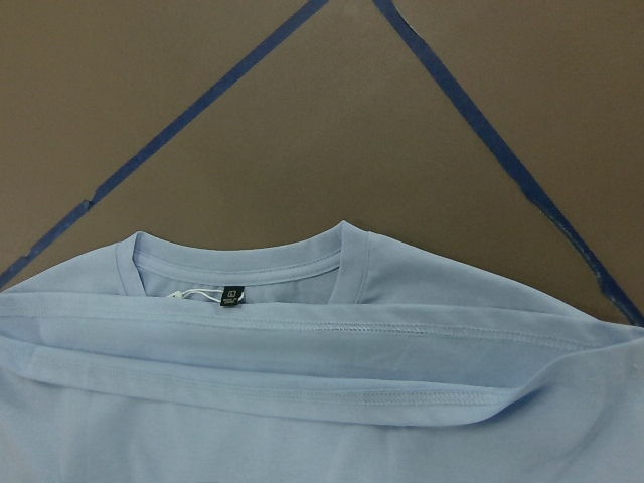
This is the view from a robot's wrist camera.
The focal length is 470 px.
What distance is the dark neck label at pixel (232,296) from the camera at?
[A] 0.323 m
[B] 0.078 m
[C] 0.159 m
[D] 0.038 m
[A]
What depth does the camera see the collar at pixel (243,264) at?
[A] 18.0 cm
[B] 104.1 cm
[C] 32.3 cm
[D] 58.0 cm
[C]
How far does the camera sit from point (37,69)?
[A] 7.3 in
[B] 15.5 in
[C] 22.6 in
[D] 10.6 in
[B]
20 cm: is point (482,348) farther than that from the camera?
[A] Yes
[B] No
[A]
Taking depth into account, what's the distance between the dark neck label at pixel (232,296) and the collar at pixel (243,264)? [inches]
0.9 in
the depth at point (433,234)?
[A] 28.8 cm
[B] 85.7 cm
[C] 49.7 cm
[A]
